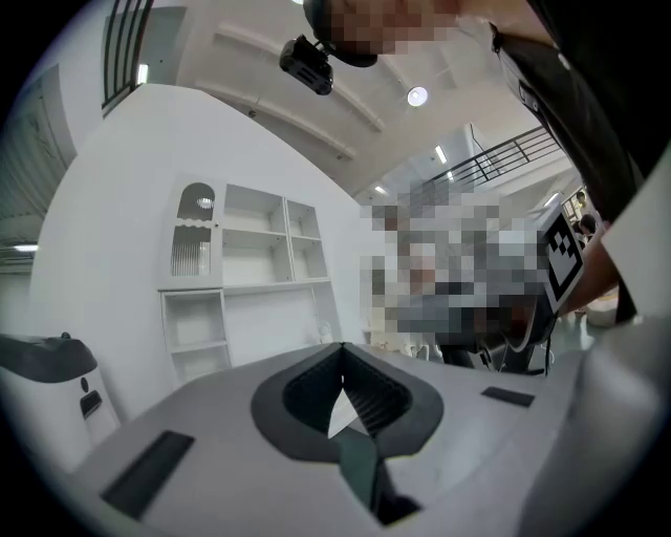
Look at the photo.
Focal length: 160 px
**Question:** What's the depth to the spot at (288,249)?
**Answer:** 39.0 inches, roughly.

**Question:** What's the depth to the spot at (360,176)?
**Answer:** 223.7 inches, roughly.

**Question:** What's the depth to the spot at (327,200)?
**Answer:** 75.6 inches, roughly.

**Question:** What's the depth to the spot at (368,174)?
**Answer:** 218.6 inches, roughly.

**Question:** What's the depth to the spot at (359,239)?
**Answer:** 84.4 inches, roughly.

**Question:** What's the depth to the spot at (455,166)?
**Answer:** 181.5 inches, roughly.

